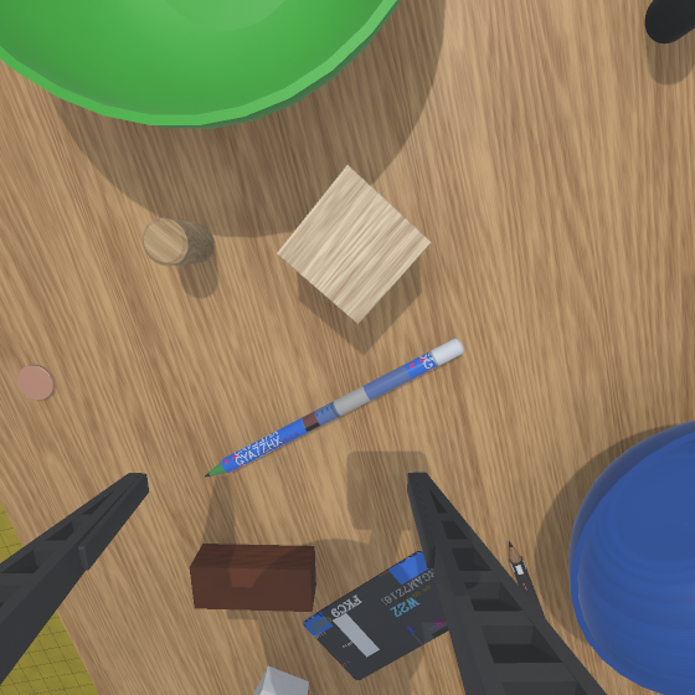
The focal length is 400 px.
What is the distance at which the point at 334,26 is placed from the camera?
153 mm

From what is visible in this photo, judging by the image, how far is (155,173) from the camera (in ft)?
0.605

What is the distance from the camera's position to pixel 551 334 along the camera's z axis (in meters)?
0.193

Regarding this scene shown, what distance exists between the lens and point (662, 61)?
165 mm

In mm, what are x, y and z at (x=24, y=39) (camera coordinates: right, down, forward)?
(-108, -103, 135)

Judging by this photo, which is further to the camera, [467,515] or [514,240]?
[467,515]

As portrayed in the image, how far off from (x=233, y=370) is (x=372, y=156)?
0.396ft

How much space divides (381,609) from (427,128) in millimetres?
254

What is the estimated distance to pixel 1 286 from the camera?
0.200m

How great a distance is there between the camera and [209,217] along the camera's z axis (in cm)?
18.8

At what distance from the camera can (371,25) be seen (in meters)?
0.116

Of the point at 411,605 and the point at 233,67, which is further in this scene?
the point at 411,605

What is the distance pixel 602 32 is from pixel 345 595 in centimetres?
29.8

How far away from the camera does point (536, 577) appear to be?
0.225 m

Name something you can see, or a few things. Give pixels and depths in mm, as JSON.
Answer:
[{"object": "cylinder", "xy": [178, 242], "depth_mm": 160}, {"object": "coin", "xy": [36, 381], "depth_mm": 209}, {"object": "block", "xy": [253, 577], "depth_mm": 212}, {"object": "cube", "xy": [353, 245], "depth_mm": 149}, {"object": "card", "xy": [381, 618], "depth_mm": 235}, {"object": "pen", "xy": [340, 406], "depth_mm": 198}]

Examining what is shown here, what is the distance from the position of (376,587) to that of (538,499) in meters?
0.103

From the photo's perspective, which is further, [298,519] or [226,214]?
[298,519]

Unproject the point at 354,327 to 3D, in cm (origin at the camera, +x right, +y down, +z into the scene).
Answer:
(0.3, -1.0, 19.7)
